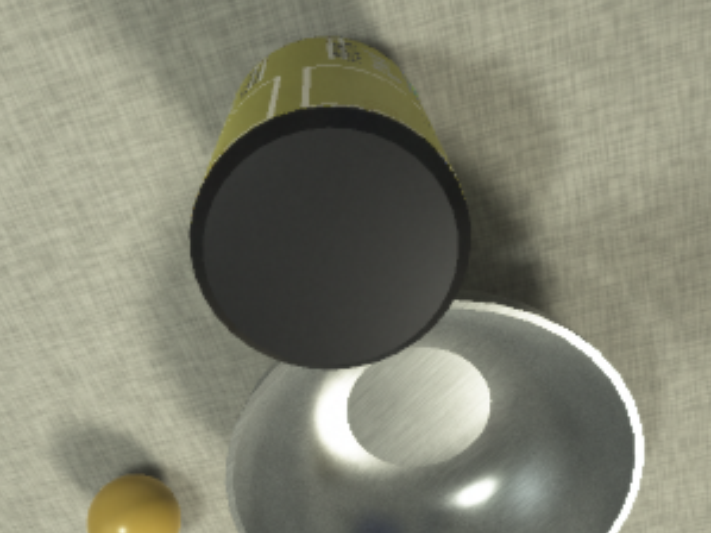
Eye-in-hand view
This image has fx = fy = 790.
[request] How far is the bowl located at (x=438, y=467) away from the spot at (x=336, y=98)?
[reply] Estimated: 0.219 meters.
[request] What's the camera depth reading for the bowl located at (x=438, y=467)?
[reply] 0.368 meters.
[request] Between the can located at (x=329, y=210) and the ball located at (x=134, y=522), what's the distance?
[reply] About 0.203 meters.
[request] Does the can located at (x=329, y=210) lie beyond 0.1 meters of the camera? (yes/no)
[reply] Yes
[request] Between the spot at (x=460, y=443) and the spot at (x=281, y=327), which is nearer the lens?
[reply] The spot at (x=281, y=327), I think.
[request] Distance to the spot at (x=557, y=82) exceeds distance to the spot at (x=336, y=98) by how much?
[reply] I'd say 0.100 meters.
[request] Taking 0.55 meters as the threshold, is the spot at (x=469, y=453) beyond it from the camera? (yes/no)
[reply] No
